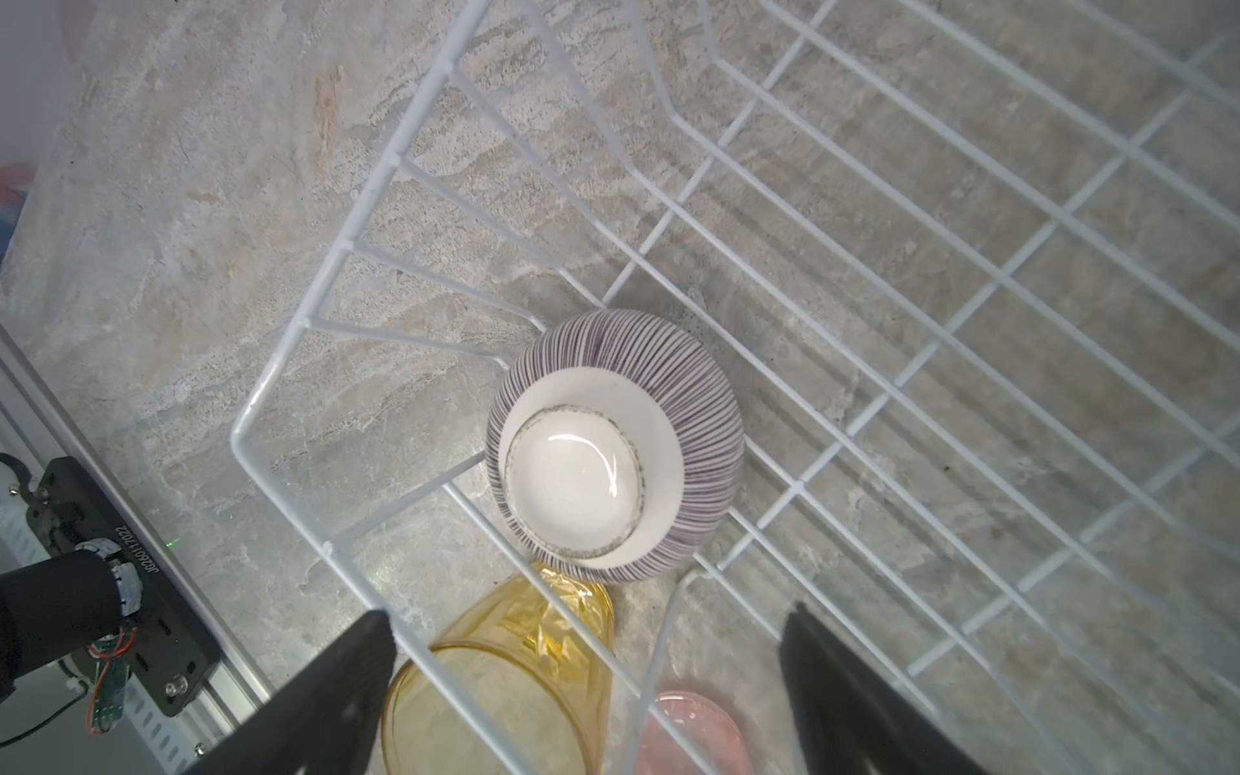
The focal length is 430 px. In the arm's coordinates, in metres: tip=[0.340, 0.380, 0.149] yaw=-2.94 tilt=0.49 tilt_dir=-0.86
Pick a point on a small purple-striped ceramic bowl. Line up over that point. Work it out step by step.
Small purple-striped ceramic bowl: at (613, 429)
Spot straight below the gripper: (619, 547)
Gap right in the image ≈ -0.002 m
Gap up in the image ≈ 0.036 m
Image right, in the arm's axes = (cos(yaw), sin(yaw)) = (cos(-2.94), sin(-2.94)) = (-0.980, -0.200)
Image up, in the arm's axes = (-sin(yaw), cos(yaw)) = (0.200, -0.980)
Move = gap right × image right + gap up × image up = -0.002 × (-0.980, -0.200) + 0.036 × (0.200, -0.980) = (0.009, -0.035) m
Goal = tip + move = (0.340, 0.380) + (0.009, -0.035) = (0.349, 0.345) m
Distance to move = √(0.009² + (-0.035)²) = 0.036 m
Already lined up (within 0.02 m)? 0.036 ≥ 0.02, so no
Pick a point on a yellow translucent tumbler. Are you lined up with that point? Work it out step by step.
Yellow translucent tumbler: at (514, 652)
Spot straight below the gripper: (619, 547)
Gap right in the image ≈ -0.037 m
Gap up in the image ≈ -0.038 m
Image right, in the arm's axes = (cos(yaw), sin(yaw)) = (cos(-2.94), sin(-2.94)) = (-0.980, -0.200)
Image up, in the arm's axes = (-sin(yaw), cos(yaw)) = (0.200, -0.980)
Move = gap right × image right + gap up × image up = -0.037 × (-0.980, -0.200) + (-0.038) × (0.200, -0.980) = (0.029, 0.045) m
Goal = tip + move = (0.340, 0.380) + (0.029, 0.045) = (0.369, 0.425) m
Distance to move = √(0.029² + 0.045²) = 0.054 m
Lined up (within 0.02 m)? 0.054 ≥ 0.02, so no
